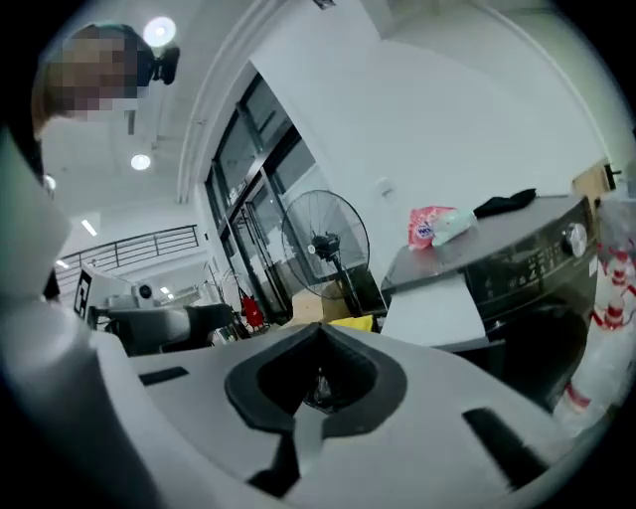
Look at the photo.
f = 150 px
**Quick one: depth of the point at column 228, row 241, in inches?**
127.1 inches

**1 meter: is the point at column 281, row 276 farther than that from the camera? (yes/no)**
yes

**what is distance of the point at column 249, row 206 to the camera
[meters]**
2.451 meters

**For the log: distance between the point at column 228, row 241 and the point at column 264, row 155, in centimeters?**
224.7 centimeters

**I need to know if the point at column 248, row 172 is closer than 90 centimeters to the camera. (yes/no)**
no

